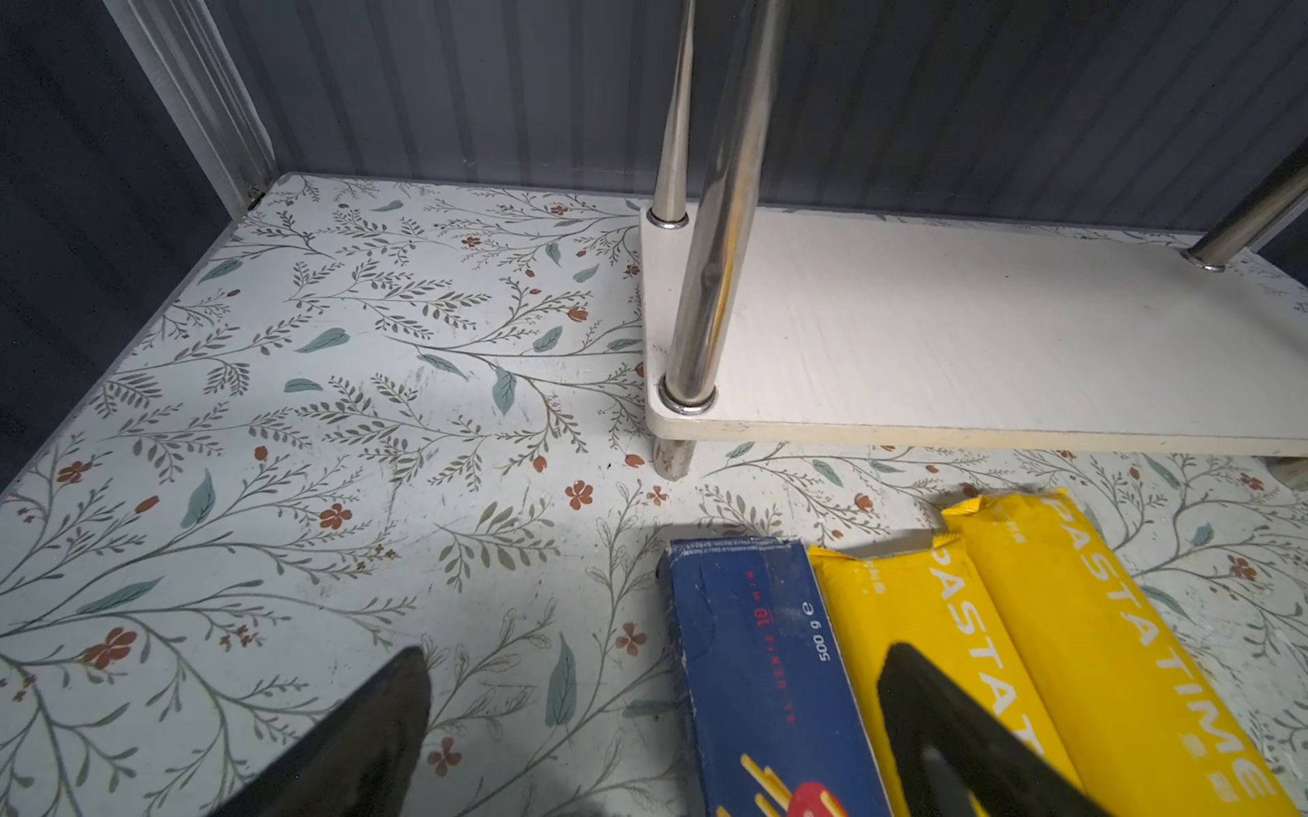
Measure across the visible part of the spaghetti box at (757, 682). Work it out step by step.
True size ≈ 6.7 cm
Opposite edges: (686, 697), (842, 665)
Apparent size = sqrt((842 - 686)^2 + (697 - 665)^2) = 159 px
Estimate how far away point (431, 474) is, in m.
0.264
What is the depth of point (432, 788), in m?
0.182
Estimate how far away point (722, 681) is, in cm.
18.3
